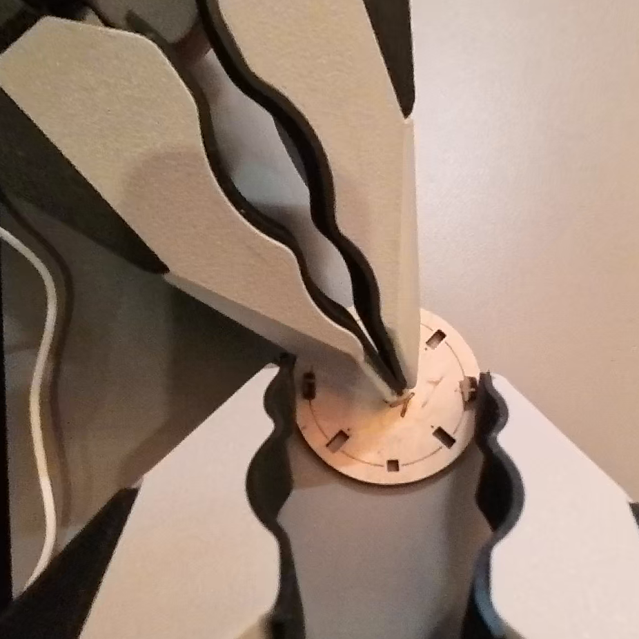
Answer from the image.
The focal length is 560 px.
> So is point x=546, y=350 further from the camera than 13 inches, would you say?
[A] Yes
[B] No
[B] No
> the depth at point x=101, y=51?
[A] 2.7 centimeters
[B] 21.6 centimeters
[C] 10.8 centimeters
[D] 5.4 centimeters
[C] 10.8 centimeters
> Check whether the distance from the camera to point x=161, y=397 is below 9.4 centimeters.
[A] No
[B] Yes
[A] No
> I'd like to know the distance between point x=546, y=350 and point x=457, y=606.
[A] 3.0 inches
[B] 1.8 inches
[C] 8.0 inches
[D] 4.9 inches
[A] 3.0 inches
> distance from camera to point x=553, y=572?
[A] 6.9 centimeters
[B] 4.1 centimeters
[A] 6.9 centimeters
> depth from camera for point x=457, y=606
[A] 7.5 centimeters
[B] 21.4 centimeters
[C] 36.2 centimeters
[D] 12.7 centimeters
[D] 12.7 centimeters
